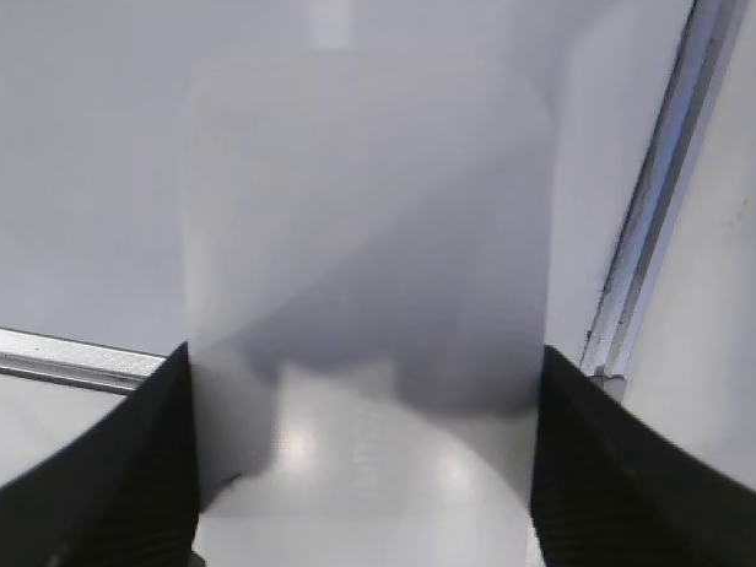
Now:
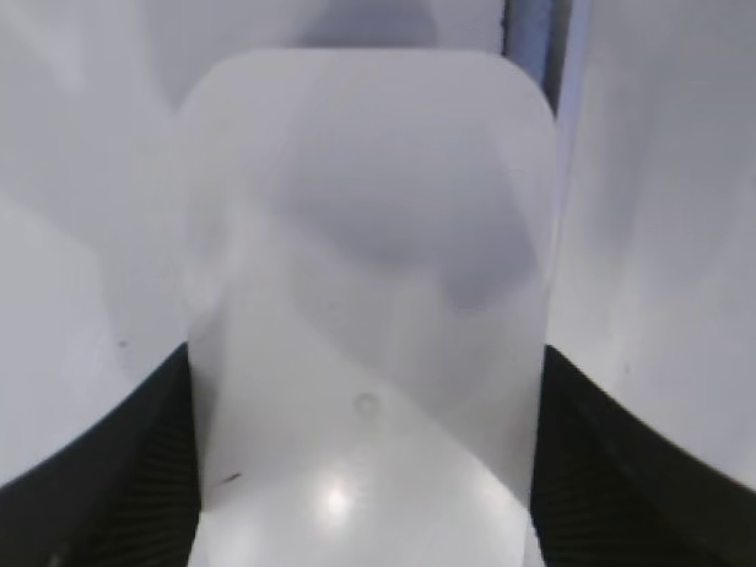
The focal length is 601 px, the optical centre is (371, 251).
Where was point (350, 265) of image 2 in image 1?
out of view
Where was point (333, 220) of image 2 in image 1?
out of view
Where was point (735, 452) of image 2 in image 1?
out of view
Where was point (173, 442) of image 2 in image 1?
on the gripper
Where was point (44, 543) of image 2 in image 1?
on the gripper
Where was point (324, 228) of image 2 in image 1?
out of view
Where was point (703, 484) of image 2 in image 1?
on the gripper
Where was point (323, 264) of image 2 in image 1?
out of view
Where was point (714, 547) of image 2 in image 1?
on the gripper
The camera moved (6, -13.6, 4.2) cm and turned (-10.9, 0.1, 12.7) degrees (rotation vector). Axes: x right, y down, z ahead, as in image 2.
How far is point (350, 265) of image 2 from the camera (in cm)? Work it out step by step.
In image 1: out of view, so can't triangulate
Estimated depth: about 10.0 cm
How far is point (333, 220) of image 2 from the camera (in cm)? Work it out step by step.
In image 1: out of view, so can't triangulate
Estimated depth: about 9.8 cm
